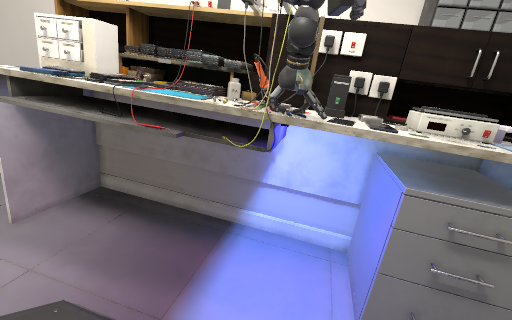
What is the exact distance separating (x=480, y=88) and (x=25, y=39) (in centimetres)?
245.9

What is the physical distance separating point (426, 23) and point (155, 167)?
5.130ft

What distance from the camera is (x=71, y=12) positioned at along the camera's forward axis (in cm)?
133.9

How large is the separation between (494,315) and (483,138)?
567 millimetres

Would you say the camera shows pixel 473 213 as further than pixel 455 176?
No

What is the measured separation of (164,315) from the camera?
2.993 feet

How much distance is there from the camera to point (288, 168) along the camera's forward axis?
1.359 m

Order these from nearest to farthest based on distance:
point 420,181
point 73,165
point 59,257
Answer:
point 420,181 → point 59,257 → point 73,165

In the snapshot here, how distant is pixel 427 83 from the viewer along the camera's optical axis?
3.296 ft

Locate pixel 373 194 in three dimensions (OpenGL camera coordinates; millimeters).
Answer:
(519, -153, -1112)

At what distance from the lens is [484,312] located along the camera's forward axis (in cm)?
80.7

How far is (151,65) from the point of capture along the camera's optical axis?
4.656 feet

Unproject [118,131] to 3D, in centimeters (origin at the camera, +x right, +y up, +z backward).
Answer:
(-86.6, 18.0, -158.4)

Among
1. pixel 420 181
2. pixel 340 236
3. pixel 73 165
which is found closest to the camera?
pixel 420 181

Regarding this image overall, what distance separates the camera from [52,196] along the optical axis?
1438 mm

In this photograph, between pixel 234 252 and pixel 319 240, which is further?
pixel 319 240

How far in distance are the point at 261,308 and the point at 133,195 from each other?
1164 mm

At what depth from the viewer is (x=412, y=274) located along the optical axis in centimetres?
83.6

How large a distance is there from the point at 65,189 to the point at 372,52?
1.779 m

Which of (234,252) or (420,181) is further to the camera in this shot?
(234,252)

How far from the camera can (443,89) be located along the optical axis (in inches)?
43.07

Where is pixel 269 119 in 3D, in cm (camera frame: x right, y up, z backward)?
(4.0, 12.0, -74.8)

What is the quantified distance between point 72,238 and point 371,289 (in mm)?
1348
